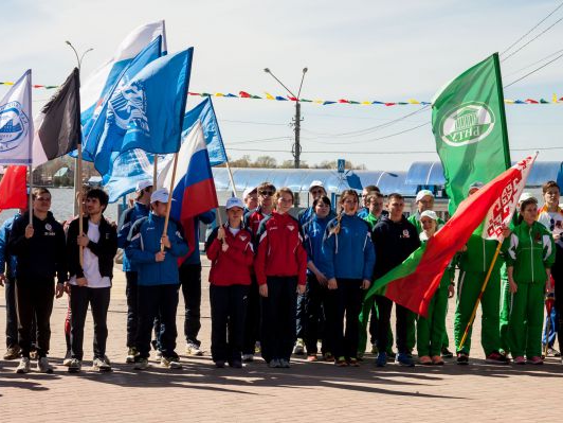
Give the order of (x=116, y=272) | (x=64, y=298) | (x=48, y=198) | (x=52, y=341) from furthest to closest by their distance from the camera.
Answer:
(x=116, y=272)
(x=64, y=298)
(x=52, y=341)
(x=48, y=198)

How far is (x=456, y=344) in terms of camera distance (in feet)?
38.7

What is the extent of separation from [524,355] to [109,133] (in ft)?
17.0

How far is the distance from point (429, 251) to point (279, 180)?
38431 mm

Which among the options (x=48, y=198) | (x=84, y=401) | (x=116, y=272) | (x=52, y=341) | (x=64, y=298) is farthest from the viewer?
(x=116, y=272)

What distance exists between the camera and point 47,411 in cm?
839

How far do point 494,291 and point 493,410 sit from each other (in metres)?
3.20

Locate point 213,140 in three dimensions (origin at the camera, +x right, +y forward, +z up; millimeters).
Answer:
(-852, 13256, 884)

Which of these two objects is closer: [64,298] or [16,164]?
[16,164]

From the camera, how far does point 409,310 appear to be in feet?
38.5

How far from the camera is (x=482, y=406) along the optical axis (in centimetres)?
886

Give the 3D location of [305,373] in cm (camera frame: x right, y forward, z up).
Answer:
(24, 1073, -164)

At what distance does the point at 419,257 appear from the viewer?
11558mm

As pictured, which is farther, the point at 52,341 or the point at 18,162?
the point at 52,341

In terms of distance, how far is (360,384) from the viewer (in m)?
10.1

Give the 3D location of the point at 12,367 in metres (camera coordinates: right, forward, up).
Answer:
(-2.74, 10.82, -1.58)

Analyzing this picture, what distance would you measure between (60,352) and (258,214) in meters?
2.76

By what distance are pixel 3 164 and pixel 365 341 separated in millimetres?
4407

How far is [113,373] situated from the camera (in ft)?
34.5

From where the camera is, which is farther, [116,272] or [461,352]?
[116,272]

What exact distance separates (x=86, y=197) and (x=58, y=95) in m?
1.25

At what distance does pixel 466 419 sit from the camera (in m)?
8.28

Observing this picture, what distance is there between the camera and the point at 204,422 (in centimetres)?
805
